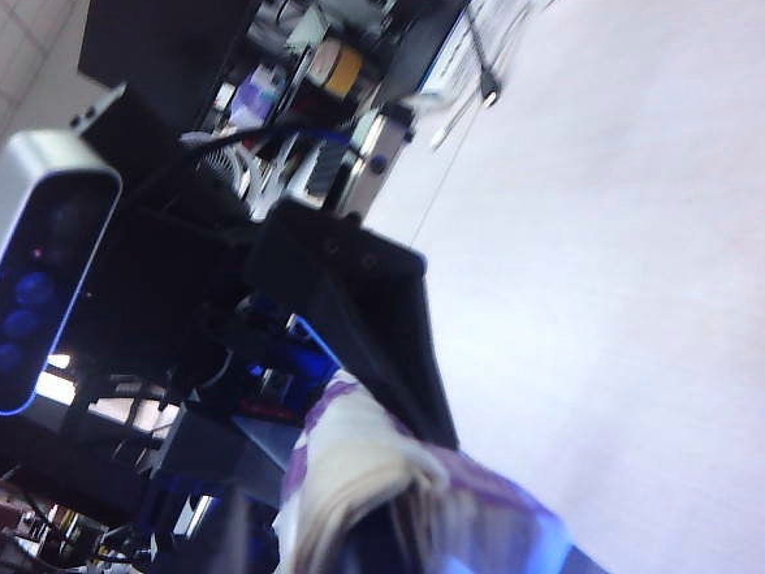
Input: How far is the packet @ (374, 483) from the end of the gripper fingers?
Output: 1.4 centimeters.
